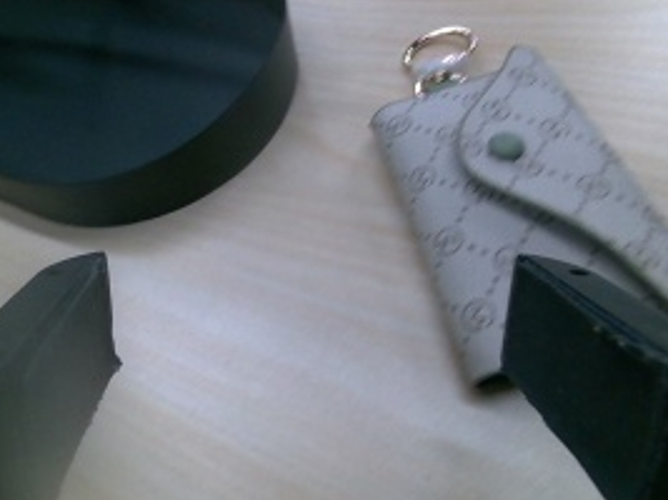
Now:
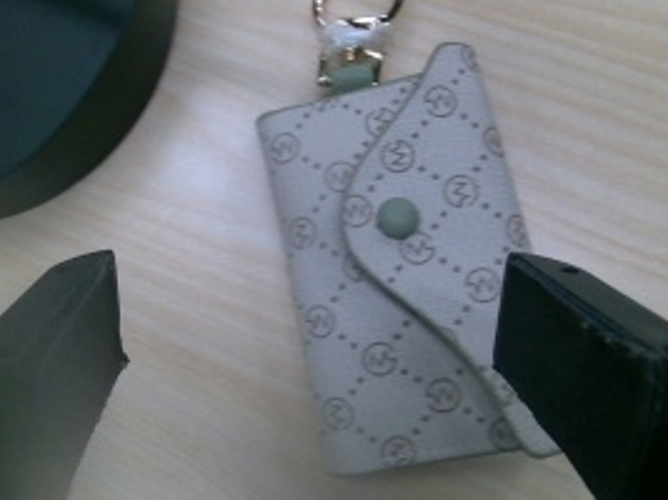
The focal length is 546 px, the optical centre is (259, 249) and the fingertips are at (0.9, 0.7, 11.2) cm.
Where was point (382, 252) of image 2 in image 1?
[498, 169]
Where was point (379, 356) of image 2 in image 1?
[510, 256]
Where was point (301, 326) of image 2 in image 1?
[429, 256]
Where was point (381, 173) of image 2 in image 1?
[484, 121]
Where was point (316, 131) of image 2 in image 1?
[423, 111]
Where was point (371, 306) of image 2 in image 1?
[495, 218]
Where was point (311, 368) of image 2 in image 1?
[445, 285]
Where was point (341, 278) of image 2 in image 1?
[463, 203]
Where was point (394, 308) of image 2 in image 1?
[516, 217]
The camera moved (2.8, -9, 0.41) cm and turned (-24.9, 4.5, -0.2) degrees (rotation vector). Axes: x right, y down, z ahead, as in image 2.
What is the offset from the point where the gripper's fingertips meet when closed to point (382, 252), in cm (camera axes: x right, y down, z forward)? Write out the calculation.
Match in image 1: (498, 169)
Lens distortion: small
Without the rotation = (498, 169) rotated by (24.9, -4.5, 0.2) degrees = (486, -100)
Shift in y = -100 − 252 = -352 px
Pixels from centre = -100 − 249 = -349 px
Depth = (focal length × move down − pixels from centre × move ahead) / shift = (546 × (-9) − (-349) × 0.41) / (-352) = (-4914 − (-143.09)) / (-352) = -4770.91 / (-352) = 13.6 cm
Right of the camera = (x − centre x) × depth / focal length = (382 − 259) × 13.6 / 546 = 3.1 cm
Down from the camera = (y − centre y) × depth / focal length = (252 − 249) × 13.6 / 546 = 0.1 cm
Offset = (right, down, depth) − fingertips = (3.1, 0.1, 13.6) − (0.9, 0.7, 11.2) = (2.2, -0.6, 2.4) cm
Would closing now pinch that exact spot? no
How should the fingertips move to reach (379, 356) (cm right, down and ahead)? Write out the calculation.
Match in image 1: (510, 256)
Lens distortion: small
Without the rotation = (510, 256) rotated by (24.9, -4.5, 0.2) degrees = (480, 9)
Shift in y = 9 − 356 = -347 px
Pixels from centre = 9 − 249 = -240 px
Depth = (focal length × move down − pixels from centre × move ahead) / shift = (546 × (-9) − (-240) × 0.41) / (-347) = (-4914 − (-98.4)) / (-347) = -4815.6 / (-347) = 13.9 cm
Right of the camera = (x − centre x) × depth / focal length = (379 − 259) × 13.9 / 546 = 3.1 cm
Down from the camera = (y − centre y) × depth / focal length = (356 − 249) × 13.9 / 546 = 2.7 cm
Offset = (right, down, depth) − fingertips = (3.1, 2.7, 13.9) − (0.9, 0.7, 11.2) = (2.2, 2.0, 2.7) cm
Would closing now pinch that exact spot? no
